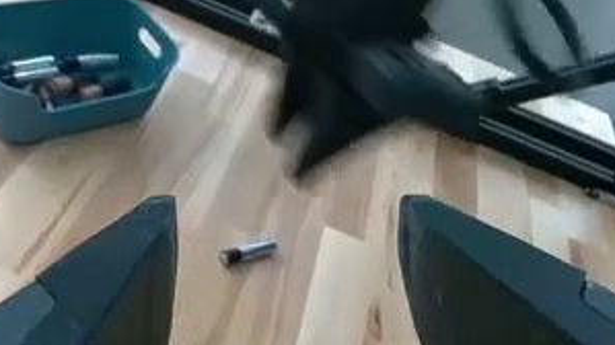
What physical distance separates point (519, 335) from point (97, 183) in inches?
17.10

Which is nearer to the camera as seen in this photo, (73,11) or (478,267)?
(478,267)

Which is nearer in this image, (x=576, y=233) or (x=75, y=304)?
(x=75, y=304)

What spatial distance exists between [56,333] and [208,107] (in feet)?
1.738

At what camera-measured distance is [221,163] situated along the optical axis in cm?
53.7

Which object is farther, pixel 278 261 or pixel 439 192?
pixel 439 192

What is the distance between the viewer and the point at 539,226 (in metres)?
0.636

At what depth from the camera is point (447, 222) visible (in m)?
0.097

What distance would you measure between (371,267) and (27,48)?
1.062ft

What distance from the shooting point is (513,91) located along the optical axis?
2.183ft

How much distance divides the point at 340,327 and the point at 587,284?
1.310ft

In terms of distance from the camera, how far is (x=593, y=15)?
3807mm

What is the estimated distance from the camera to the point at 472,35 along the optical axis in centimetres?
312.5

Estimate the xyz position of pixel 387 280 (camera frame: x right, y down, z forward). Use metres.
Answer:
(0.058, 0.080, 0.517)

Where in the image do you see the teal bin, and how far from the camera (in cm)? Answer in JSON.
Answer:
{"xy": [68, 64], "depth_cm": 53.1}

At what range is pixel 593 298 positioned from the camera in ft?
0.248

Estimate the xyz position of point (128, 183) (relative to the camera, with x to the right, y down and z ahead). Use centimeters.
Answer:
(-13.3, 0.8, 48.4)

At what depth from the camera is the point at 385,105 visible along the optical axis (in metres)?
0.273
